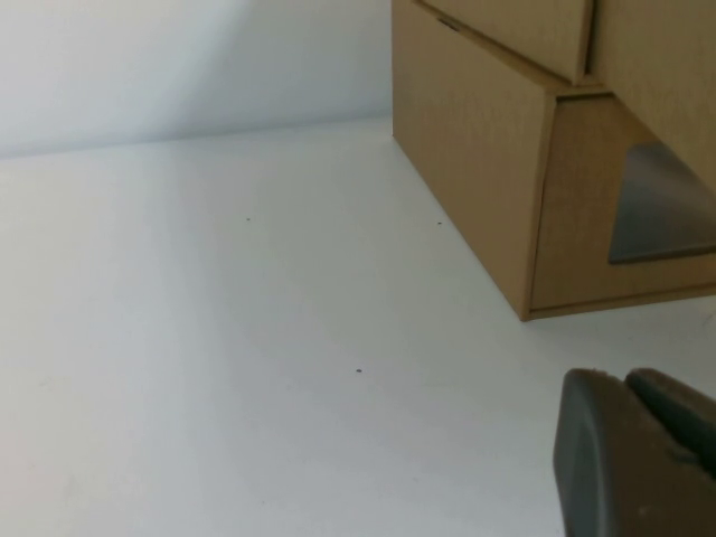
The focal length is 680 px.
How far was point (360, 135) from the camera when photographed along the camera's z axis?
597mm

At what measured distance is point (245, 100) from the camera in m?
0.60

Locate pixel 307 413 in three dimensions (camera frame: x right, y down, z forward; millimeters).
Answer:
(-23, 60, 292)

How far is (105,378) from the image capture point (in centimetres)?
31.9

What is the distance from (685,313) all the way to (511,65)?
15.1cm

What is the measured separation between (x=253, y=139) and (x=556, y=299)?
0.34 m

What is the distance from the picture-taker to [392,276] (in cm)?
38.8

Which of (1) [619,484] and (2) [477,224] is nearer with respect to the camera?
(1) [619,484]

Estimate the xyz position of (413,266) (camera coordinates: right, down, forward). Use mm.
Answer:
(31, -5, 397)

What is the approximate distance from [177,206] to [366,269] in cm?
16.8

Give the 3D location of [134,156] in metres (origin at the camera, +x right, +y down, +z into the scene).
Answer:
(-0.191, -0.101, 0.579)

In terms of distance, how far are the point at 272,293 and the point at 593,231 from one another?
17.2 cm

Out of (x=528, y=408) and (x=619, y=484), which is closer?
(x=619, y=484)

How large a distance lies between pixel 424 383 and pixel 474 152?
14.6 centimetres

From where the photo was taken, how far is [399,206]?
18.50 inches

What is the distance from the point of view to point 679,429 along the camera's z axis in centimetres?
9.3

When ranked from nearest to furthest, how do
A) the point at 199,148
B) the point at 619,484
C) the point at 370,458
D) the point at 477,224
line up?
the point at 619,484, the point at 370,458, the point at 477,224, the point at 199,148

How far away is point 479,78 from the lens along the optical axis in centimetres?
36.4

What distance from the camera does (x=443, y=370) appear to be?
31.3cm

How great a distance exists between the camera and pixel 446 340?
333mm

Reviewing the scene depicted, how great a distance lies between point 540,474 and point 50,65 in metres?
0.49

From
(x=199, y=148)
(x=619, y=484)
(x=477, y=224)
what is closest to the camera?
(x=619, y=484)
